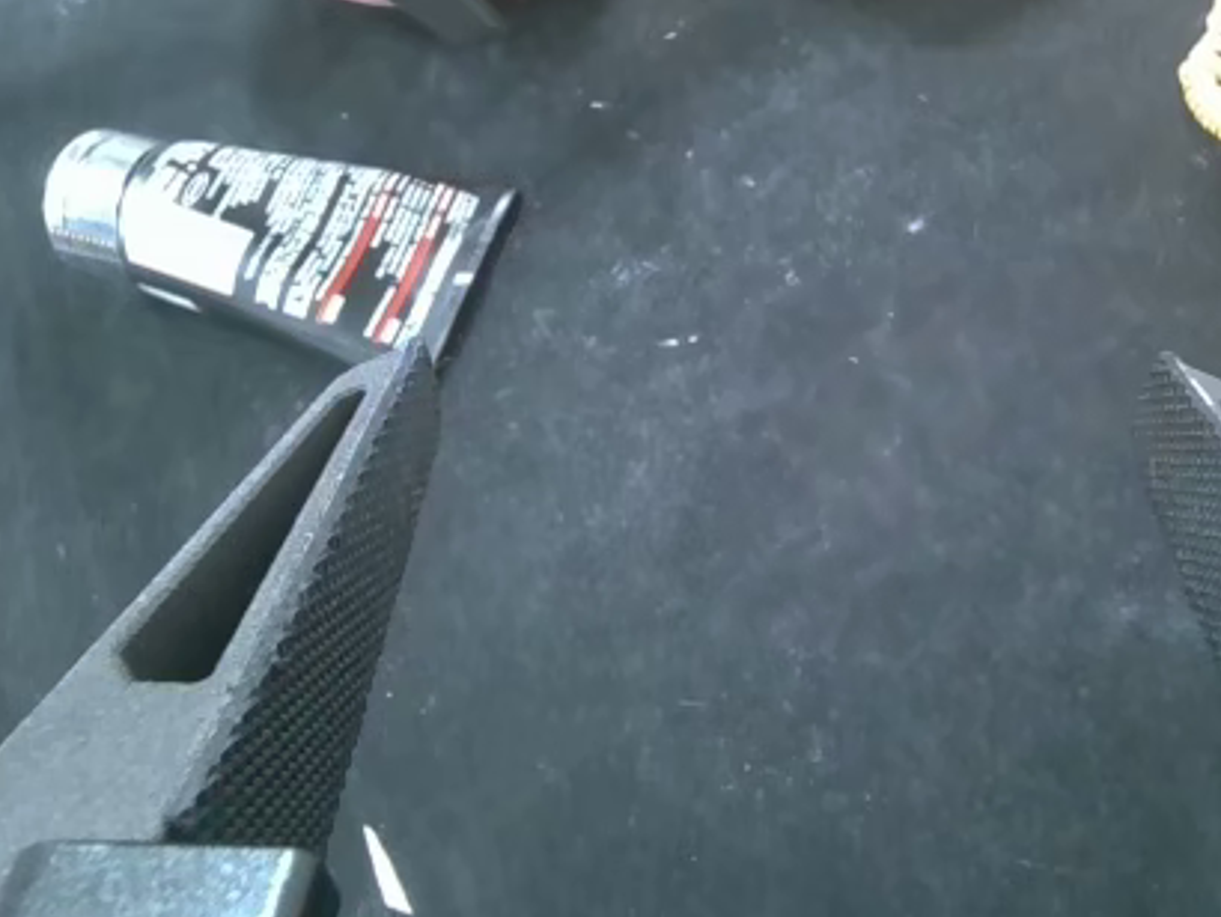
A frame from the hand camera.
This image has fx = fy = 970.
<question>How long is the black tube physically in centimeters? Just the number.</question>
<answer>12.8</answer>
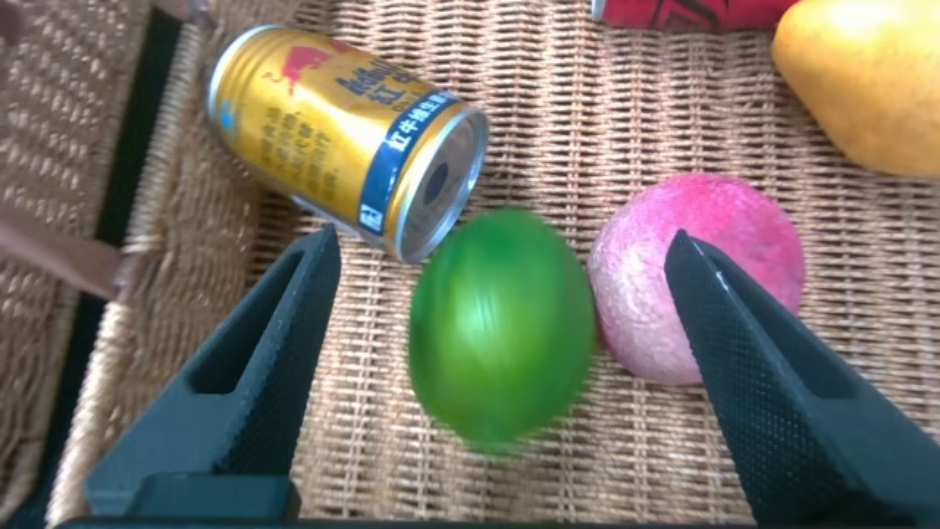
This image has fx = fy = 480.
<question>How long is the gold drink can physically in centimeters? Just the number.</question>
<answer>10.9</answer>
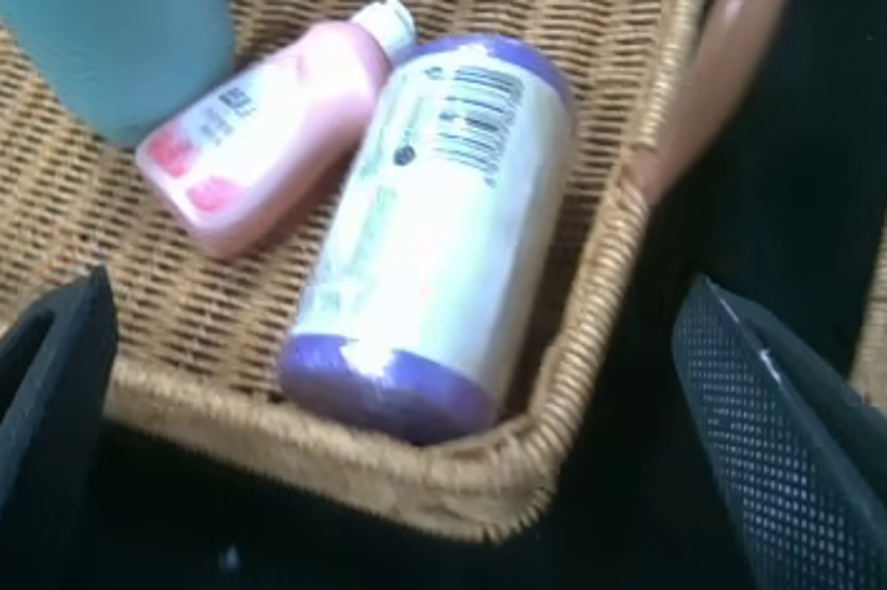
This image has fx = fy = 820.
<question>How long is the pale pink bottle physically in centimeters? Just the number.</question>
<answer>9.1</answer>
